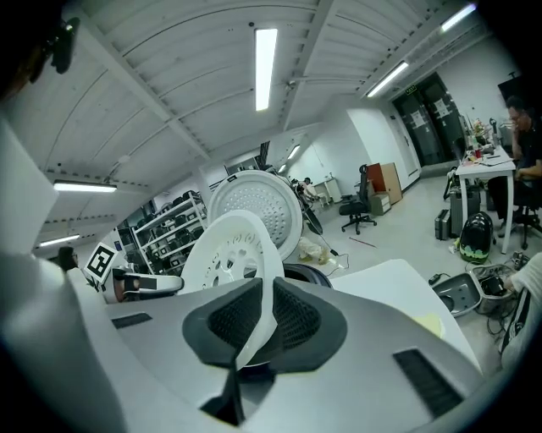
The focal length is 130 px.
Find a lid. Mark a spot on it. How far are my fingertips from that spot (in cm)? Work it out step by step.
Where the fingertips would meet: at (261, 273), depth: about 10.7 cm
Lid: at (262, 200), depth: about 33.3 cm
Ahead = object depth - fingertip depth = 33.3 - 10.7 = 22.6 cm
Right of the fingertips: about -0.9 cm
Down from the fingertips: about -8.7 cm
Total distance = sqrt(ahead^2 + right^2 + down^2) = sqrt(22.6^2 + (-0.9)^2 + (-8.7)^2) = 24.2 cm
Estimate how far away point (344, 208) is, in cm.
222.9
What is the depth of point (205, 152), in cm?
255.9
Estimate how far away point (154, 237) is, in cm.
279.7
